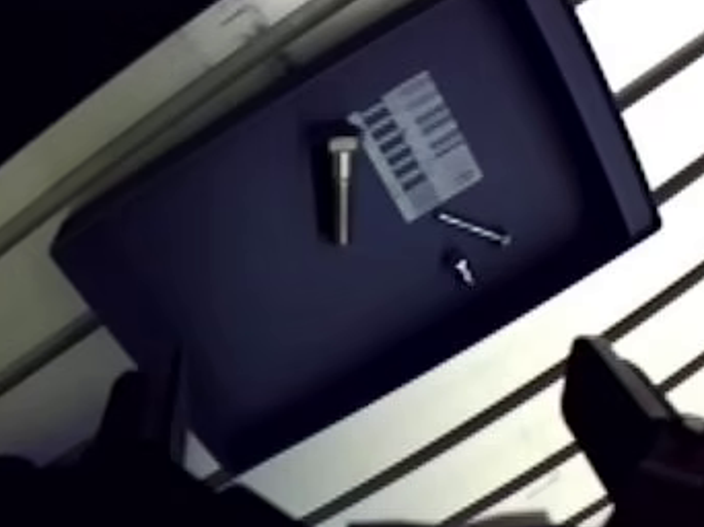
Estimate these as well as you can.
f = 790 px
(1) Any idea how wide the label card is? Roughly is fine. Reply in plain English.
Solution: Approximately 4cm.
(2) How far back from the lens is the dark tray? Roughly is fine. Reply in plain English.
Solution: 33cm from the camera.
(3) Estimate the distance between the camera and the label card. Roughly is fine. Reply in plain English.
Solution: Approximately 30cm.
